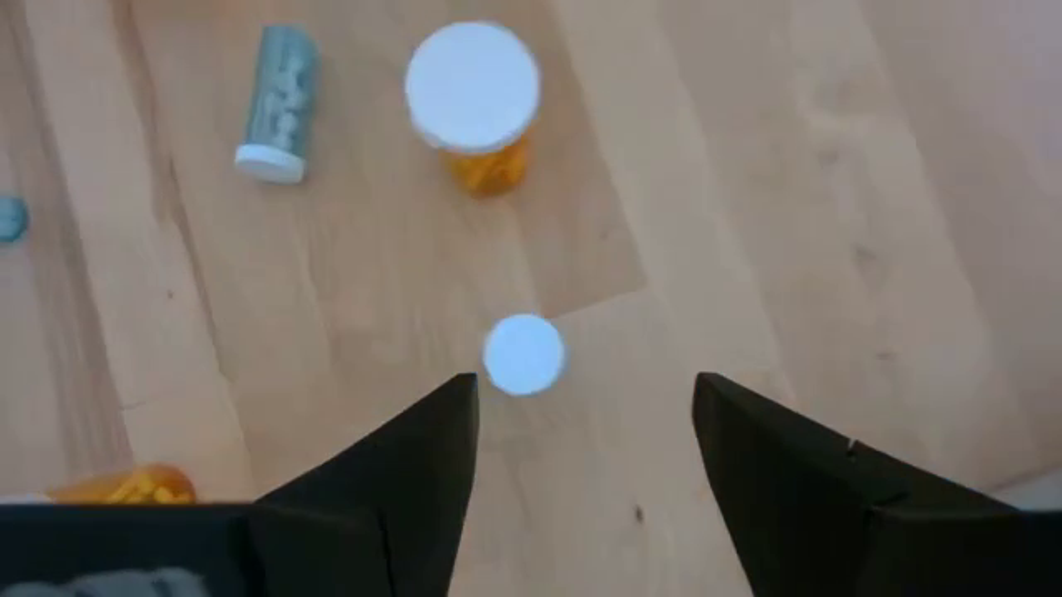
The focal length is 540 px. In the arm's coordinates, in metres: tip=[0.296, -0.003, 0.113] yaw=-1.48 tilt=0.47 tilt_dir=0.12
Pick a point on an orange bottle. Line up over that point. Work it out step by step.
Orange bottle: at (477, 97)
Spot straight below the gripper: (563, 375)
Error right in the image ≈ -0.031 m
Error up in the image ≈ 0.093 m
Image right, in the arm's axes = (cos(yaw), sin(yaw)) = (cos(-1.48), sin(-1.48)) = (0.091, -0.996)
Image up, in the arm's axes = (-sin(yaw), cos(yaw)) = (0.996, 0.091)
Move = error right × image right + error up × image up = -0.031 × (0.091, -0.996) + 0.093 × (0.996, 0.091) = (0.090, 0.039) m
New position = tip + move = (0.296, -0.003) + (0.090, 0.039) = (0.386, 0.036) m
Distance to move = √(0.090² + 0.039²) = 0.098 m
Lined up before moving (within 0.02 m)? 0.098 ≥ 0.02, so no
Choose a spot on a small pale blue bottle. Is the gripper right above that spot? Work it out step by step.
Small pale blue bottle: at (526, 355)
Spot straight below the gripper: (563, 375)
Error right in the image ≈ -0.014 m
Error up in the image ≈ 0.007 m
Image right, in the arm's axes = (cos(yaw), sin(yaw)) = (cos(-1.48), sin(-1.48)) = (0.091, -0.996)
Image up, in the arm's axes = (-sin(yaw), cos(yaw)) = (0.996, 0.091)
Move = error right × image right + error up × image up = -0.014 × (0.091, -0.996) + 0.007 × (0.996, 0.091) = (0.006, 0.015) m
New position = tip + move = (0.296, -0.003) + (0.006, 0.015) = (0.302, 0.012) m
Distance to move = √(0.006² + 0.015²) = 0.016 m
Lined up (within 0.02 m)? 0.016 < 0.02, so yes
